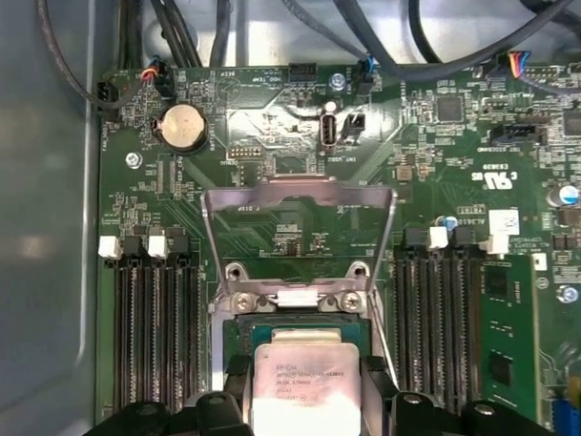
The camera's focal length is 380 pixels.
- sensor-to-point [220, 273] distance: 16.8 centimetres.
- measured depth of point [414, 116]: 17.6 centimetres.
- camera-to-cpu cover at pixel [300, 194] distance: 17.1 centimetres.
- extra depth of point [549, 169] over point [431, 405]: 6.7 centimetres.
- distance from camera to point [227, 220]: 17.0 centimetres.
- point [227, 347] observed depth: 16.3 centimetres.
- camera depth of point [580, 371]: 16.6 centimetres.
